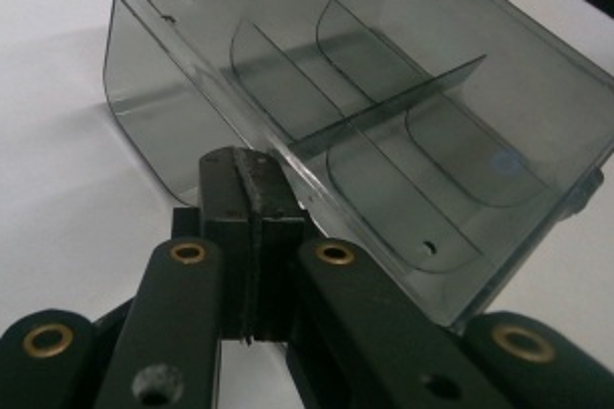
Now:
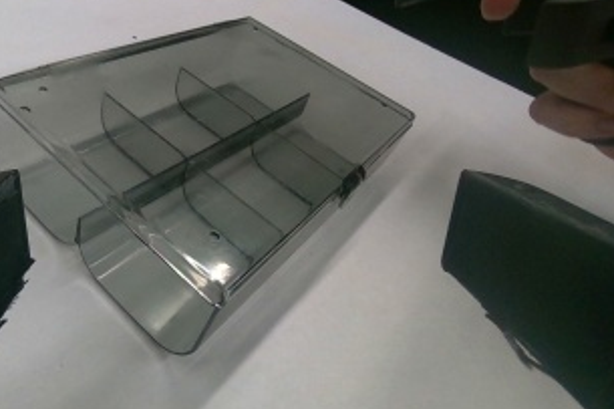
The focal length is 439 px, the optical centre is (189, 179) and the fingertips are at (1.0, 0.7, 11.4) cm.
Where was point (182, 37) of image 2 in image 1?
out of view
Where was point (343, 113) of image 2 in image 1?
[527, 88]
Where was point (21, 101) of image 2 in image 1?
[163, 8]
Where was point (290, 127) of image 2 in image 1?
[450, 95]
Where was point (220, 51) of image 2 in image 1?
out of view
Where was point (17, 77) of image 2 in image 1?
out of view
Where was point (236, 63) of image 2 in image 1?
[392, 1]
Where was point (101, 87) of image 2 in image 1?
[248, 5]
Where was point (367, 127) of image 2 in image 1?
[559, 111]
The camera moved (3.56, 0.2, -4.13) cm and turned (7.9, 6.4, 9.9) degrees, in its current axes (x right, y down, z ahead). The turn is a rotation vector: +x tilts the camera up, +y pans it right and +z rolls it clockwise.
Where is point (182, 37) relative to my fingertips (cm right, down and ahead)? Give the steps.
Match in image 1: out of view, so can't triangulate
Depth ~ 24.9 cm
Right of the camera = (x - centre x) * depth / focal length = (182 - 189) * 24.9 / 439 = -0.4 cm
Down from the camera = (y - centre y) * depth / focal length = (37 - 179) * 24.9 / 439 = -8.1 cm
Offset = (right, down, depth) - fingertips = (-0.4, -8.1, 24.9) - (1.0, 0.7, 11.4) = (-1.4, -8.8, 13.5) cm
Between the fingers? no
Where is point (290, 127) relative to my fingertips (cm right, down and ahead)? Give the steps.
Match in image 1: (450, 95)
Lens distortion: small
Corrected for the turn = (450, 95) rotated by (-7.9, -6.4, -9.9) degrees = (371, 123)
Parallax in x = 371 - 290 = 81 px
Pixels from centre = 371 - 189 = 182 px
Depth = (focal length * move right - pixels from centre * move ahead) / parallax = (439 * 3.56 - 182 * (-4.13)) / 81 = (1562.84 - (-751.66)) / 81 = 2314.5 / 81 = 28.6 cm
Right of the camera = (x - centre x) * depth / focal length = (290 - 189) * 28.6 / 439 = 6.6 cm
Down from the camera = (y - centre y) * depth / focal length = (127 - 179) * 28.6 / 439 = -3.4 cm
Offset = (right, down, depth) - fingertips = (6.6, -3.4, 28.6) - (1.0, 0.7, 11.4) = (5.6, -4.1, 17.2) cm
Between the fingers? no
